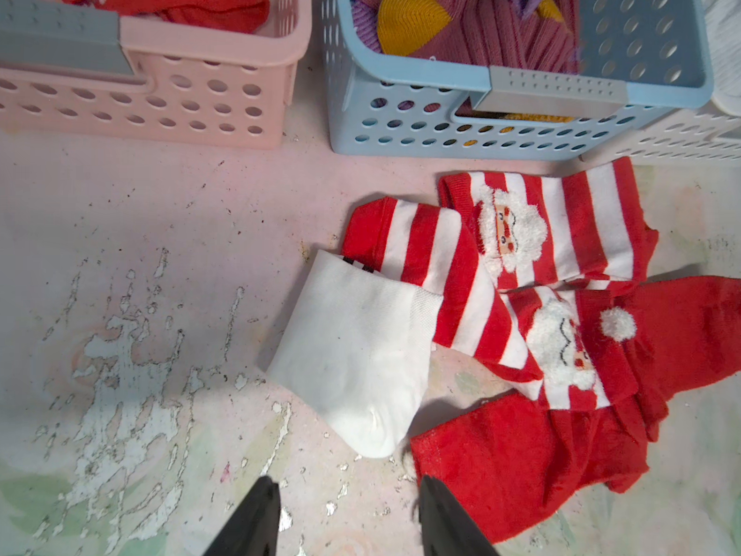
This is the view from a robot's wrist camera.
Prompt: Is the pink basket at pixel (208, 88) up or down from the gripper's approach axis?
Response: Move the gripper up.

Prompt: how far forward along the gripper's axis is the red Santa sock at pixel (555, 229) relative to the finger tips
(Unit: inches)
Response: Still 6.6in.

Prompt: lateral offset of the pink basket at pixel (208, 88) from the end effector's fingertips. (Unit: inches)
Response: That's 2.5in left.

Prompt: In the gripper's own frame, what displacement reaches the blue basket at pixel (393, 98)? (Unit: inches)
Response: Shift 0.8in right, 4.0in up and 4.5in forward.

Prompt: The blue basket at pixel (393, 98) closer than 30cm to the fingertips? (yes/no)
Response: yes

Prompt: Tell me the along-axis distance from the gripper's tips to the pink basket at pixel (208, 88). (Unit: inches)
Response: About 4.0in.

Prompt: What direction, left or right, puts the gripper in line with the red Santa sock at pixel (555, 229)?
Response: Right, judging by the image.

